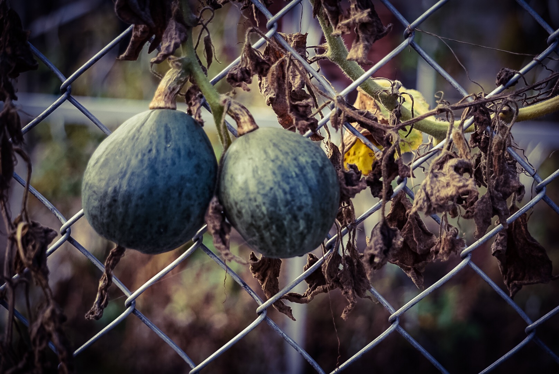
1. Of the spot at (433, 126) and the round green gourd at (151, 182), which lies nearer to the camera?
the round green gourd at (151, 182)
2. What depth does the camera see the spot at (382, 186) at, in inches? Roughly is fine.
11 inches
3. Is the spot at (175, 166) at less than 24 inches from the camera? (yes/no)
yes
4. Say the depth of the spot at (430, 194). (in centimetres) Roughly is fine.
26 centimetres
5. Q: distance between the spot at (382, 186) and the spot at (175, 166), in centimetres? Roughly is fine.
11 centimetres
